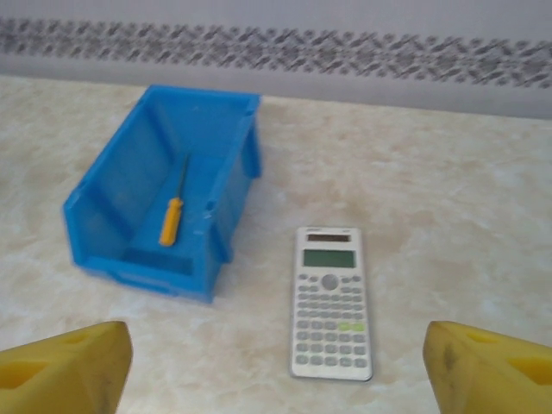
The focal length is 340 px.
Q: Tell me the distance from the camera to the screwdriver. I need it in mm. Just the number.
A: 433
Q: For the white calculator, is its width over 40 mm?
A: Yes
Q: Estimate depth: the bright blue rectangular plastic bin. I need it in mm. Just the number.
A: 394
Q: Length of the white calculator (mm)? Just the number.
A: 166
